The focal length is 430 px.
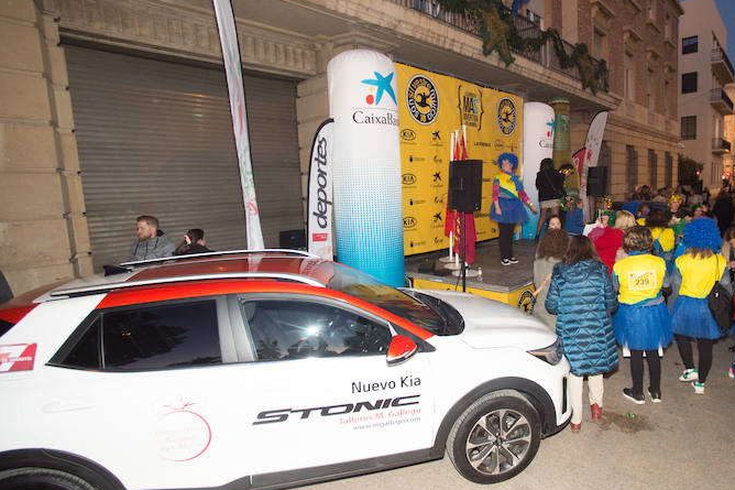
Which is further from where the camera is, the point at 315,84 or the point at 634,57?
the point at 634,57

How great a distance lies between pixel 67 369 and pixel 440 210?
8.32 metres

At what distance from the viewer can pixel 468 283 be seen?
7.00 meters

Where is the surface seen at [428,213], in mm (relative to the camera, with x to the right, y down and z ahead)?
(1389, -702, 9738)

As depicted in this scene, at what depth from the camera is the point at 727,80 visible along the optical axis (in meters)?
50.0

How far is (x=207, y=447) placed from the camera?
266 cm

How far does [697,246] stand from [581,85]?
14.2m

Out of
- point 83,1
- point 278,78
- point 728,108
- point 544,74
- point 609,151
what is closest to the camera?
point 83,1

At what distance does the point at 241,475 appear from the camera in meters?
2.73

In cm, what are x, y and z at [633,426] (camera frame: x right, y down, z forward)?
(258, 176, 400)

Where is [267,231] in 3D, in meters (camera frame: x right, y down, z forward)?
(-2.27, -0.28, 10.13)

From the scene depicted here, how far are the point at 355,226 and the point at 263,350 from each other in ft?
15.5

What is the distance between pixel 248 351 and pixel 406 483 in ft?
5.67

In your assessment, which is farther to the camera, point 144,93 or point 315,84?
point 315,84

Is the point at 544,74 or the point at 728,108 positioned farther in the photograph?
the point at 728,108

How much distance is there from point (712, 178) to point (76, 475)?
60.7 metres

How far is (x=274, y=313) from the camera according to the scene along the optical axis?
3014 millimetres

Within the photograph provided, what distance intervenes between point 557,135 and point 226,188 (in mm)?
11413

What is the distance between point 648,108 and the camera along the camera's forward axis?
79.2 feet

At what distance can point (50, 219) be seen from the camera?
6.24m

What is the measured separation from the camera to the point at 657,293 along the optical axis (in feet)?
14.0

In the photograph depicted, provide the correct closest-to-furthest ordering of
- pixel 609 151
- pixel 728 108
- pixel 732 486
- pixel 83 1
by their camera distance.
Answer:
pixel 732 486
pixel 83 1
pixel 609 151
pixel 728 108

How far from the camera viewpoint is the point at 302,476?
2.83m
